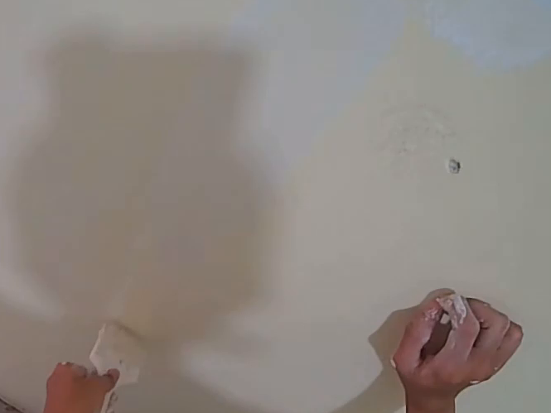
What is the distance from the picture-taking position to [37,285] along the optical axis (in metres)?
0.575

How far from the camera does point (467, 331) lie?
0.341 metres

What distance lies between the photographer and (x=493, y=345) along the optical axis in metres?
0.349

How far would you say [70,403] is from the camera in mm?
402

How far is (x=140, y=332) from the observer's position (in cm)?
57.6

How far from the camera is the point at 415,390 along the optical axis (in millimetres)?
394

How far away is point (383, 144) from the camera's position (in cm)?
31.0
